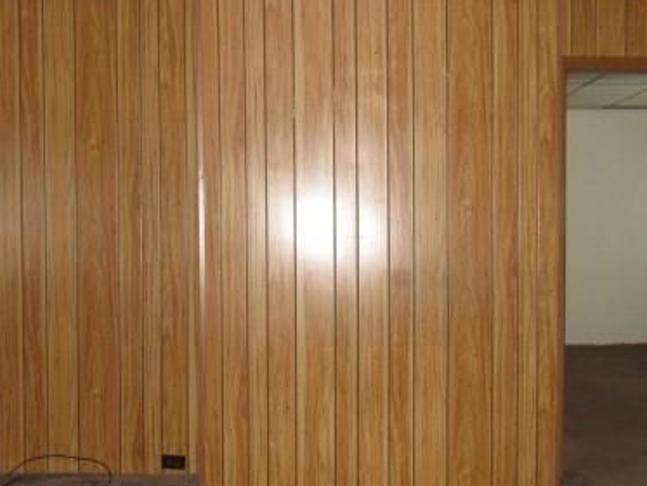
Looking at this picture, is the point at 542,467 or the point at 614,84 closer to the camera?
the point at 542,467

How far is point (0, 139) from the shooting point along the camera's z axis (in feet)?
12.2

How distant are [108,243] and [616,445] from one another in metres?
3.38

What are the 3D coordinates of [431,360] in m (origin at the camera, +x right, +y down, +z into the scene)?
(0.55, 0.60, 3.33)

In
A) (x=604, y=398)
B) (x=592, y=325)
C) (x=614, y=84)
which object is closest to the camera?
(x=604, y=398)

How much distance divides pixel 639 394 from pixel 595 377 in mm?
640

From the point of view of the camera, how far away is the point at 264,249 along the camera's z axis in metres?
3.34

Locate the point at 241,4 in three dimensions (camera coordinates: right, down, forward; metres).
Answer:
(-0.40, -1.18, 3.35)

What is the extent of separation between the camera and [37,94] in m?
3.71

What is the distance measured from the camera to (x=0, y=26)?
372 cm

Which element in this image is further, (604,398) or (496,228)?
(604,398)

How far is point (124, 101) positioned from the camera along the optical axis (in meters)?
3.71

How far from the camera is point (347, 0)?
10.9ft

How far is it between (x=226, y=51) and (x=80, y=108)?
95cm

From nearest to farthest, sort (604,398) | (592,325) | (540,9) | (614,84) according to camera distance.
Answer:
(540,9), (604,398), (614,84), (592,325)

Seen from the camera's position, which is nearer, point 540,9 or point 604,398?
point 540,9

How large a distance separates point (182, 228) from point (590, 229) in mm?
5510

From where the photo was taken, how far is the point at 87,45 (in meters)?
3.70

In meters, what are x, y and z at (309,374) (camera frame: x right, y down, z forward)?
(-0.07, 0.67, 3.34)

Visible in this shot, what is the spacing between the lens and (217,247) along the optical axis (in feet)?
11.0

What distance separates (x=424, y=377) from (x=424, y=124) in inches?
50.3

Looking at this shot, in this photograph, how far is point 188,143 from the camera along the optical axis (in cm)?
371

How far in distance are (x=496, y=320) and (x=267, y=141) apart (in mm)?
1467
